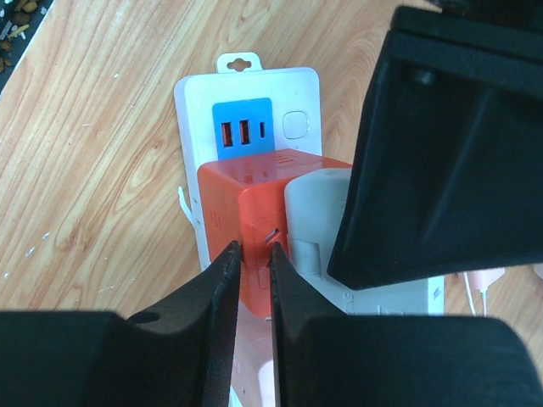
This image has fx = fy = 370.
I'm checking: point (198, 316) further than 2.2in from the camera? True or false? True
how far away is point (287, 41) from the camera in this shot 225mm
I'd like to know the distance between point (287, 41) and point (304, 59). 16mm
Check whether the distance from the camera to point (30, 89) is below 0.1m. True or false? False
